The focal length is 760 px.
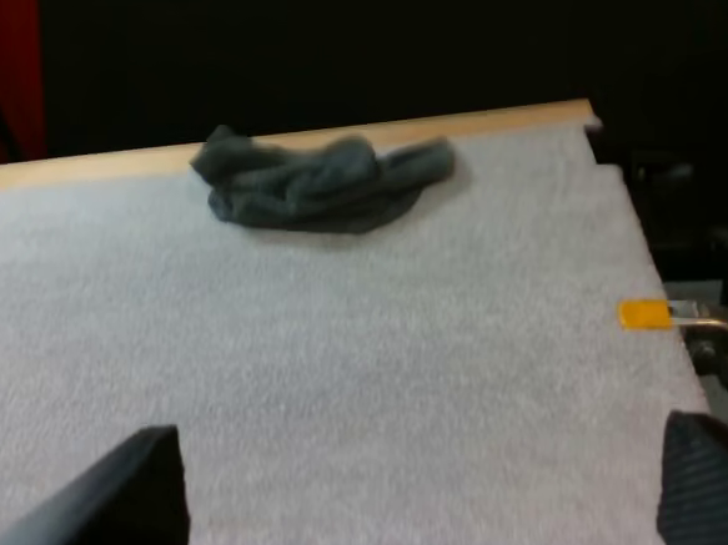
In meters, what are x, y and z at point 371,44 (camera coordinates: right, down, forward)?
(0.012, -0.364, 1.215)

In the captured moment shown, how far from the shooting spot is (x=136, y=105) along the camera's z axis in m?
1.333

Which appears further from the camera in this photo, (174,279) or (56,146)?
(56,146)

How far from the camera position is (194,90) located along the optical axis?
1299mm

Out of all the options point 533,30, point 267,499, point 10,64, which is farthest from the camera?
point 10,64

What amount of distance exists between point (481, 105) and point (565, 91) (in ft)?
0.427

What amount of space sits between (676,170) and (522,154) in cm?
14.6

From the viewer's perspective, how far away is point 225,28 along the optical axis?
124.3cm

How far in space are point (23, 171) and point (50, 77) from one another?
53.2 centimetres

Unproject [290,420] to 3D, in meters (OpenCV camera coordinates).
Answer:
(-0.051, 0.104, 0.533)

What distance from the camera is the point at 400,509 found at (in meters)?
0.462

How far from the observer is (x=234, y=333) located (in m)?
0.616

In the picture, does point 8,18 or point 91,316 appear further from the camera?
point 8,18

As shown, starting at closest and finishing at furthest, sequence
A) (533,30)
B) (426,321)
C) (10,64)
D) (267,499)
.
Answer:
(267,499)
(426,321)
(533,30)
(10,64)

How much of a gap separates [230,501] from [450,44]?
2.943 feet

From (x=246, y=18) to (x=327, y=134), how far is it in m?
0.471

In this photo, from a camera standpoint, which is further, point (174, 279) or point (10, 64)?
point (10, 64)

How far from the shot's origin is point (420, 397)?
1.741 feet

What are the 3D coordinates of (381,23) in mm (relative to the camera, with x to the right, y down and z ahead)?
(28, -392, 1199)

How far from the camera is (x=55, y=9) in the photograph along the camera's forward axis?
1.290 m

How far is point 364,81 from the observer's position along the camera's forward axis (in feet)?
4.080

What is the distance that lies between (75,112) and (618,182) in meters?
1.017

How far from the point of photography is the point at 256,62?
1259mm
